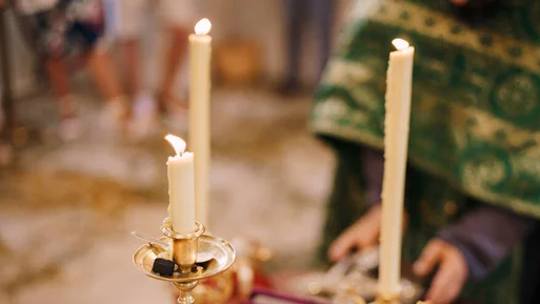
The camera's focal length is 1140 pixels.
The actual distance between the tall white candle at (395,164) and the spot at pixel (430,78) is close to 1.5 ft.
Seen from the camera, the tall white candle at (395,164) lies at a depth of 3.8 ft.
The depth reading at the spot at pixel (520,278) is 5.4 ft.
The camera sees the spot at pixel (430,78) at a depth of 5.3 ft.
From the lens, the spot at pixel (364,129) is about 5.4 ft away.
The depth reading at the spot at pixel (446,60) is 5.2 ft.
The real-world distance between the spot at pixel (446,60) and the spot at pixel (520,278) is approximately 1.1 ft.
